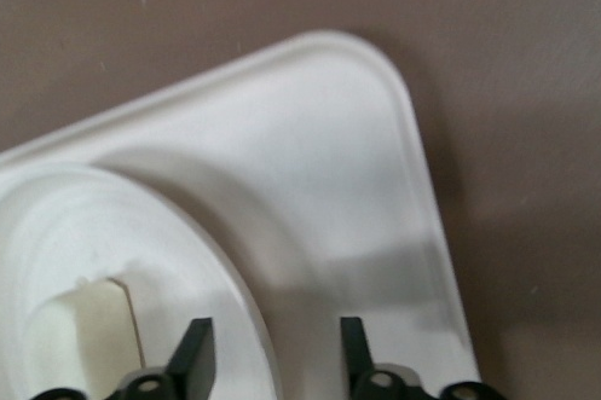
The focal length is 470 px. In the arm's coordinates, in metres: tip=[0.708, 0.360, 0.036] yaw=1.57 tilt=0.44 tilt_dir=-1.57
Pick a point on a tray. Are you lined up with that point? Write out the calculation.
Tray: pixel (328, 157)
Spot straight below the gripper: (314, 305)
Gap right in the picture ≈ 0.007 m
Gap up in the picture ≈ 0.062 m
Picture right, in the arm's axes = (cos(yaw), sin(yaw)) = (cos(1.57), sin(1.57)) = (0.001, 1.000)
Picture up, in the arm's axes = (-sin(yaw), cos(yaw)) = (-1.000, 0.001)
Move = gap right × picture right + gap up × picture up = 0.007 × (0.001, 1.000) + 0.062 × (-1.000, 0.001) = (-0.062, 0.007) m
New position = tip + move = (0.708, 0.360) + (-0.062, 0.007) = (0.646, 0.367) m
Distance to move = √((-0.062)² + 0.007²) = 0.062 m
Lined up (within 0.02 m)? 0.062 ≥ 0.02, so no
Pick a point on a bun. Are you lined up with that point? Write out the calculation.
Bun: pixel (80, 332)
Spot straight below the gripper: (314, 305)
Gap right in the picture ≈ -0.106 m
Gap up in the picture ≈ -0.020 m
Picture right, in the arm's axes = (cos(yaw), sin(yaw)) = (cos(1.57), sin(1.57)) = (0.001, 1.000)
Picture up, in the arm's axes = (-sin(yaw), cos(yaw)) = (-1.000, 0.001)
Move = gap right × picture right + gap up × picture up = -0.106 × (0.001, 1.000) + (-0.020) × (-1.000, 0.001) = (0.020, -0.106) m
New position = tip + move = (0.708, 0.360) + (0.020, -0.106) = (0.728, 0.254) m
Distance to move = √(0.020² + (-0.106)²) = 0.108 m
Lined up (within 0.02 m)? 0.108 ≥ 0.02, so no
